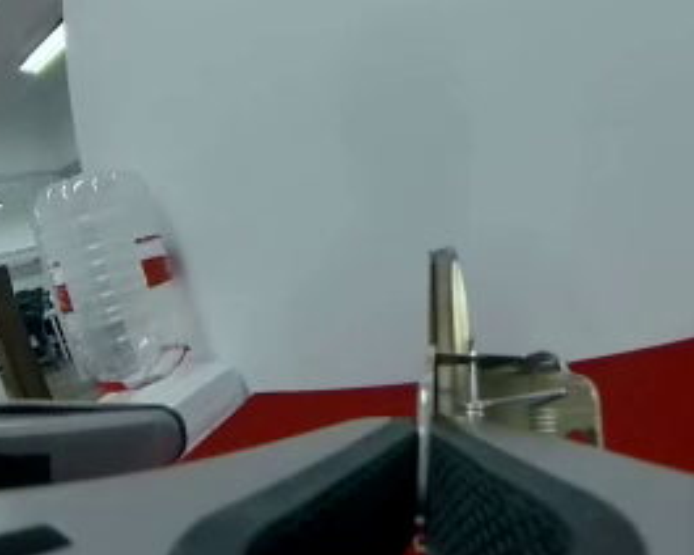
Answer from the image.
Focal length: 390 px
### In this picture, how far from the camera is the spot at pixel [574, 223] in cm? Answer in JSON.
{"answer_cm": 58.2}

### What's the range from the camera to the spot at pixel [168, 244] in cm? Answer in JSON.
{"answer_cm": 92.8}

### How far into the scene is the spot at pixel [95, 6], counting from the camera in cm? Answer in JSON.
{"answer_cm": 85.2}

### I'm checking: the spot at pixel [200, 9] further than 40 centimetres from the camera? Answer in JSON.
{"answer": true}

### Are the camera and the spot at pixel [140, 3] separated by more than 61 centimetres? Answer in JSON.
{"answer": true}

